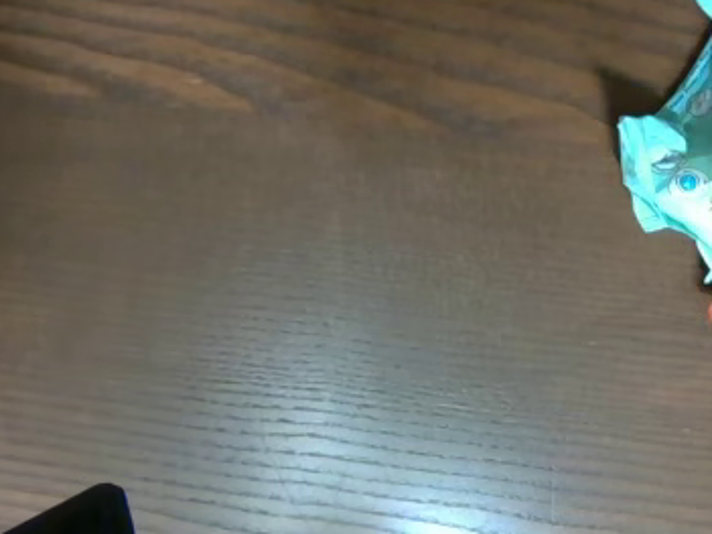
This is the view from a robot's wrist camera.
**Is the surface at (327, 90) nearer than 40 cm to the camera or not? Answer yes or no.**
Yes

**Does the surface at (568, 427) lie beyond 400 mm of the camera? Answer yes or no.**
No

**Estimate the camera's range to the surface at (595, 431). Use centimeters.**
Maybe 27.4 cm.

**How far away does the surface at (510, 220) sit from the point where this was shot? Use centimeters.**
Roughly 27.0 cm.

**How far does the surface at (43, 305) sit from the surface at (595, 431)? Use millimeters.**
I'd say 240 mm.

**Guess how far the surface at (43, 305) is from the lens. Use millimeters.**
Close to 291 mm.

